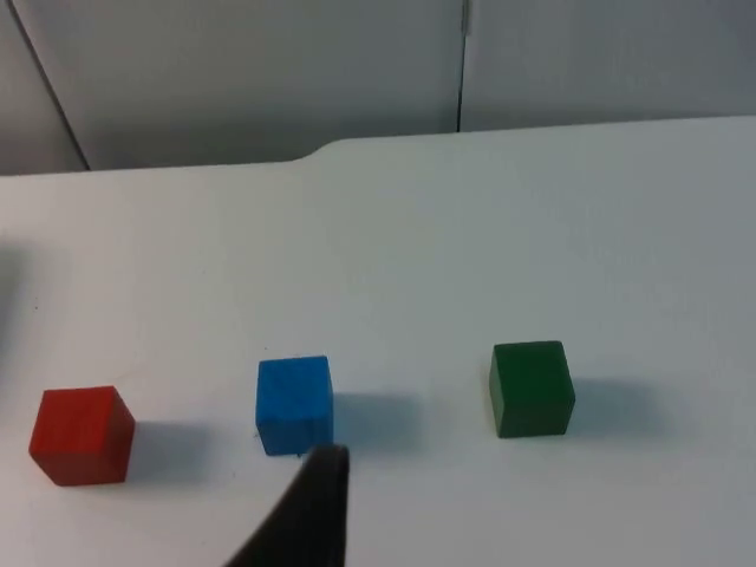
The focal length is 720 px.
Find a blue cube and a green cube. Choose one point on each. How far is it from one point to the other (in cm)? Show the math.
Blue cube: pixel (294, 404), depth ~ 48.6 cm
Green cube: pixel (530, 389), depth ~ 48.6 cm
Difference in the image plane ~ 16.0 cm
Depth difference = 48.6 - 48.6 = 0.0 cm
Straight-line distance = sqrt(difference in the image plane**2 + depth difference**2) = sqrt(16.0**2 + 0.0**2) = 16.0 cm
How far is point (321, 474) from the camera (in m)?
0.102
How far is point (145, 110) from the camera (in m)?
0.733
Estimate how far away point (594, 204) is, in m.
0.662
